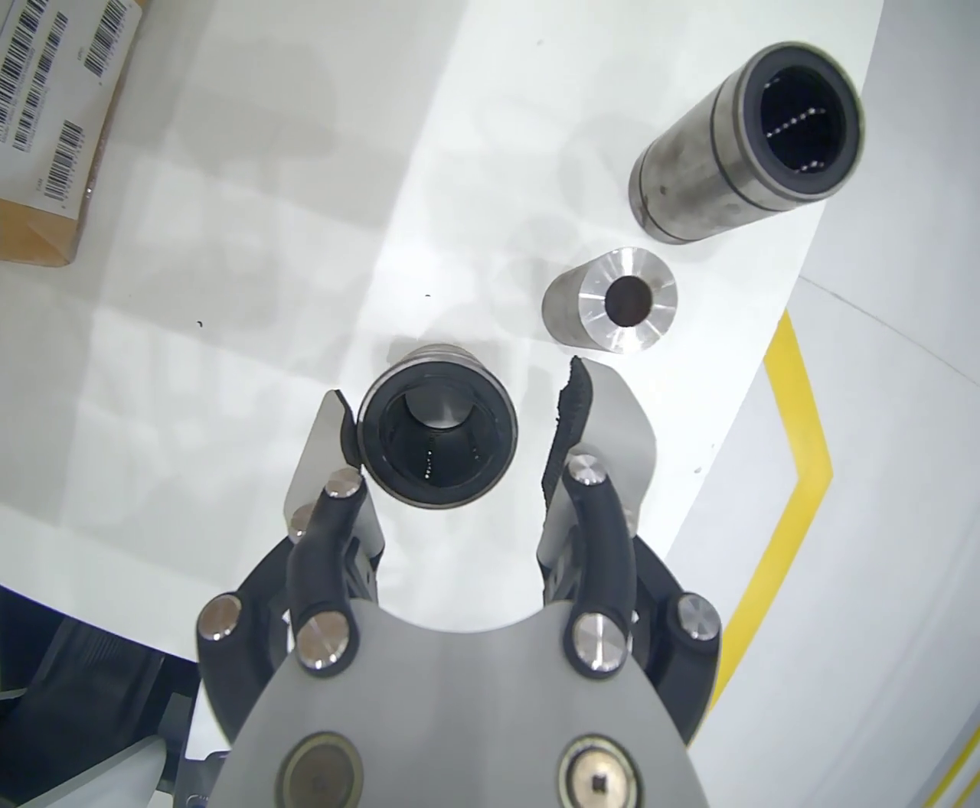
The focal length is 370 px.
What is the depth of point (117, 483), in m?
0.175
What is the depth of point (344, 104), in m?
0.155
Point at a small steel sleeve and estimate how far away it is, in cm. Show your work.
Location: (613, 301)
Opposite edges: (591, 259), (632, 353)
Apparent span = sqrt((632 - 591)^2 + (353 - 259)^2) = 103 px
Real span: about 3.6 cm
Depth = focal length * real span / apparent span = 370 * 3.6 / 103 = 12.9 cm
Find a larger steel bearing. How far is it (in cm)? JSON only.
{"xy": [746, 151], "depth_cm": 10.2}
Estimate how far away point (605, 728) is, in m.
0.048
